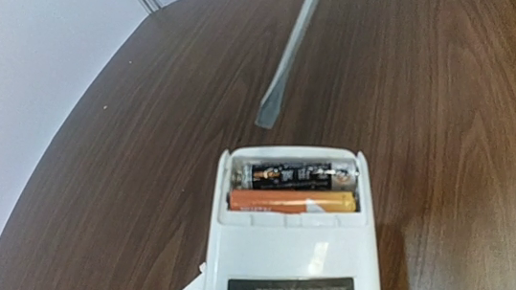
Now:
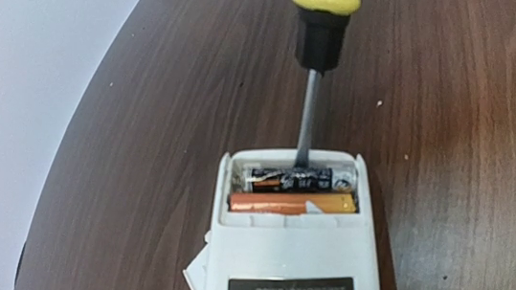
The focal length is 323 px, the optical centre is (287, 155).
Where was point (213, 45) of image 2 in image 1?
[213, 95]
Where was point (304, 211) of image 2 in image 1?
moved
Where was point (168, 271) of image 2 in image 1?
out of view
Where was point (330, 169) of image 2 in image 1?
moved
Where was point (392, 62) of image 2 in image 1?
[371, 144]
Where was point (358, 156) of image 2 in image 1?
moved
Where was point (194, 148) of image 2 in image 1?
[192, 189]
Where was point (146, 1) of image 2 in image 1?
[146, 30]
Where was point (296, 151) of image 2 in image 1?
moved
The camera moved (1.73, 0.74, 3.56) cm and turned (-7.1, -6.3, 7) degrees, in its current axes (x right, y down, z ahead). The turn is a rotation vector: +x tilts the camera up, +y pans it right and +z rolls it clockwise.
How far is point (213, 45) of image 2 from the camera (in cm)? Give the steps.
Match in image 1: (213, 95)
Lens distortion: too large to triangulate
Depth by eye ≈ 25.9 cm
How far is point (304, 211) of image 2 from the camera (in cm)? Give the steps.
Match in image 1: it moved, so can't triangulate
Depth by eye ≈ 10.7 cm
